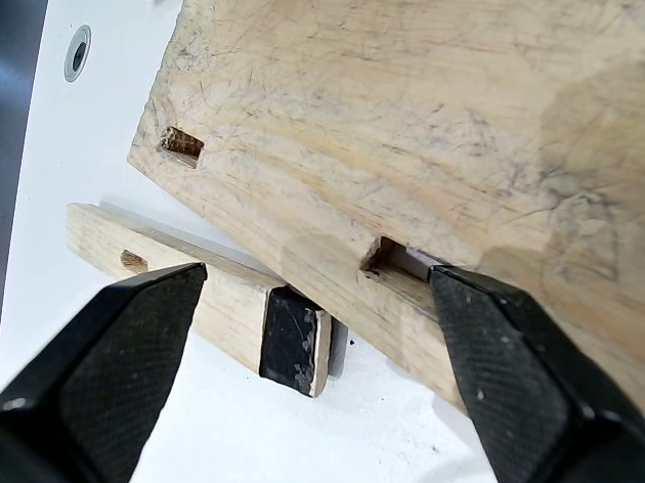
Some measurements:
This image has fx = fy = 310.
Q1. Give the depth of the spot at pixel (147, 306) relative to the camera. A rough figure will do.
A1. 7 centimetres

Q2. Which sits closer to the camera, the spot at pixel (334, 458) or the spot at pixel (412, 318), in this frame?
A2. the spot at pixel (412, 318)

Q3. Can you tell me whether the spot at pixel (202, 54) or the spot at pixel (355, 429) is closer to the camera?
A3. the spot at pixel (355, 429)

